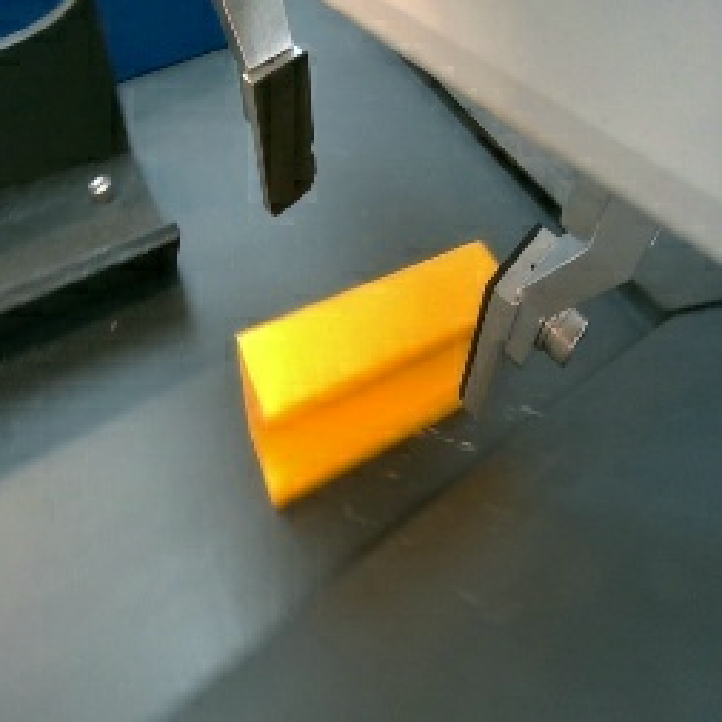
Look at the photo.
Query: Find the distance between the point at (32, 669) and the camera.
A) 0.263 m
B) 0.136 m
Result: B
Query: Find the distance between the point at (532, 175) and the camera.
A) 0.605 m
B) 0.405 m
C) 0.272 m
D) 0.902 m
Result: C
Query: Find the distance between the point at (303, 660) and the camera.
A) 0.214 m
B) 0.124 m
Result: B
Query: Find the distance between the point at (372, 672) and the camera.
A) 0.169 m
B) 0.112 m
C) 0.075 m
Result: B
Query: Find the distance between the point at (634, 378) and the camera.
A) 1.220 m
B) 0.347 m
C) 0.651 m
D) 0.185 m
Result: D
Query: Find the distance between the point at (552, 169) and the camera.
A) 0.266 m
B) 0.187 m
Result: A
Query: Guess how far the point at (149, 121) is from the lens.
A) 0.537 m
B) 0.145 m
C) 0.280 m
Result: C
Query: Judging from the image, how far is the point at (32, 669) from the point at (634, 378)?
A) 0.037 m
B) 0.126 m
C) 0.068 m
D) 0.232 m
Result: D
